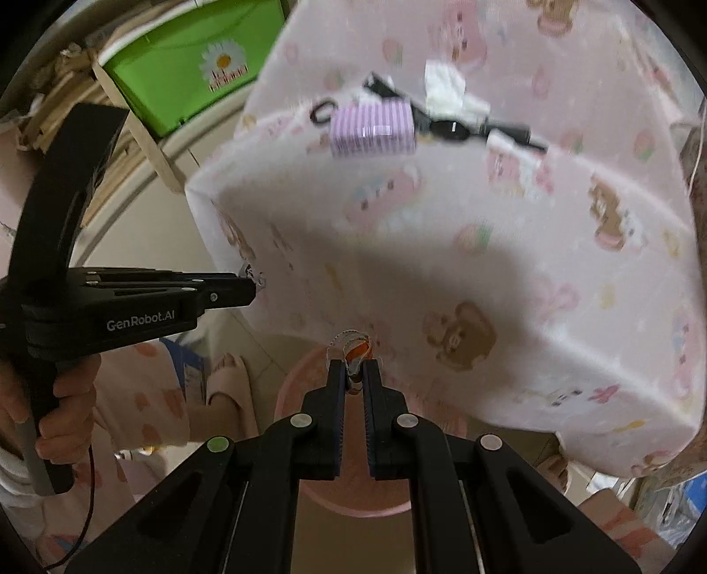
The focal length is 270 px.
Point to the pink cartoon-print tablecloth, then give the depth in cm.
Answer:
(508, 274), 13.1 cm

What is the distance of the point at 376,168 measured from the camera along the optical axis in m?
0.20

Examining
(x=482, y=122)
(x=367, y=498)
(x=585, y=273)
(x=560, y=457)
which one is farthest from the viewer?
(x=560, y=457)

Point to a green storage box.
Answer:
(195, 62)

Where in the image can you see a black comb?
[381, 86]

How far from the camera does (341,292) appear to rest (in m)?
0.23

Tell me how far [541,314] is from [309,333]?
0.30 m

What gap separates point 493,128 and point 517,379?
211mm

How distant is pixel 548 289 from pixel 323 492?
317mm

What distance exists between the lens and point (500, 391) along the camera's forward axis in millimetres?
180

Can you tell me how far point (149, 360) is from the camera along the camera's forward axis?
0.32m

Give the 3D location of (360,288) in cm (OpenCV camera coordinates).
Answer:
(0.6, -0.6, 19.7)

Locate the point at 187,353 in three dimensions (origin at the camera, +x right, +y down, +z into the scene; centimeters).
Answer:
(-41.5, 14.1, 58.1)

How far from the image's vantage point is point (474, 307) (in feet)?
0.44

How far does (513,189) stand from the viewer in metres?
0.16

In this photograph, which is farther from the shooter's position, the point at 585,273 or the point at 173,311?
the point at 585,273

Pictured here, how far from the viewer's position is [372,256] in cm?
15.8

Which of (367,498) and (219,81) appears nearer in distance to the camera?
(367,498)

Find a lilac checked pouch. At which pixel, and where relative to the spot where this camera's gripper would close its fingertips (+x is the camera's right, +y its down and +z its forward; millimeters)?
[374,133], offset (16, -167, 60)

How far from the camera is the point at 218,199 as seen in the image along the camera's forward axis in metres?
0.24

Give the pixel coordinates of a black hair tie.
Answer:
(321, 111)

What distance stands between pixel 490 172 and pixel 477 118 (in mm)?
73
